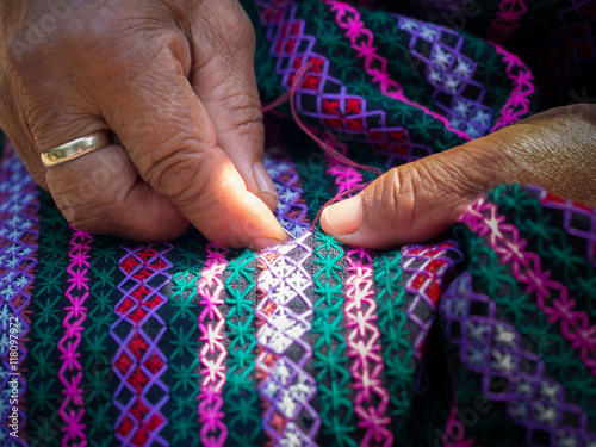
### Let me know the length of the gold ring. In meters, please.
0.020 meters

